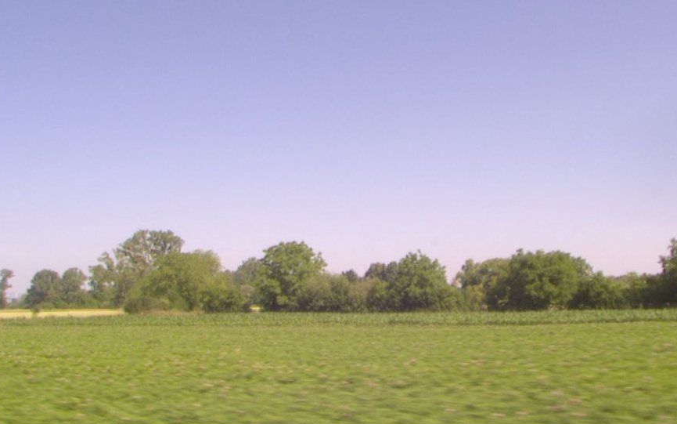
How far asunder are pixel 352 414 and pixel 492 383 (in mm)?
6608

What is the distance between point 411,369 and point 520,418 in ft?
32.8

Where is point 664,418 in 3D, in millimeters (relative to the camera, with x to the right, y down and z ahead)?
(4449, 2687, 10088)

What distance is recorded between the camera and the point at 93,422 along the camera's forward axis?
10685mm

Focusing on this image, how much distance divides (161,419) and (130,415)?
45 centimetres

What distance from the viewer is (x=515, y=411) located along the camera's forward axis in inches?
427

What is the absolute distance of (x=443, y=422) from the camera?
10979 millimetres

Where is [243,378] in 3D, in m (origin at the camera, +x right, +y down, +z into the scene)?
(-2.57, 4.33, 20.70)

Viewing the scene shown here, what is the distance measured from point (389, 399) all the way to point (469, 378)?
5283 mm

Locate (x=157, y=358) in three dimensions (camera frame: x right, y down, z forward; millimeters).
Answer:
(-6586, 5143, 27953)

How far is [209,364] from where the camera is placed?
24.1m

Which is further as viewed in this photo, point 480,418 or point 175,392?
point 175,392

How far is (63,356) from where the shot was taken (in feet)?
101

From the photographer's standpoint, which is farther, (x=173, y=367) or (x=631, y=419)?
(x=173, y=367)

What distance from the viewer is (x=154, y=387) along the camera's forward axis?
1609 cm

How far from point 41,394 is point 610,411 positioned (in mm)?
11060

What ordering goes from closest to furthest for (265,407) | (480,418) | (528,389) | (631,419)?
(631,419), (480,418), (265,407), (528,389)

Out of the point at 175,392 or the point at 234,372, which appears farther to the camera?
the point at 234,372

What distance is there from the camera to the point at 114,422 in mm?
11032

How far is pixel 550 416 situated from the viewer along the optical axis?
10548 mm

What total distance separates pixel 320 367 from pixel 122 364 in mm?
6437

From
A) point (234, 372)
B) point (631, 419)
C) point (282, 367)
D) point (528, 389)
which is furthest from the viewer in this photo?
point (282, 367)

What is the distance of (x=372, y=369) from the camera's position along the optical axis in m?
21.3
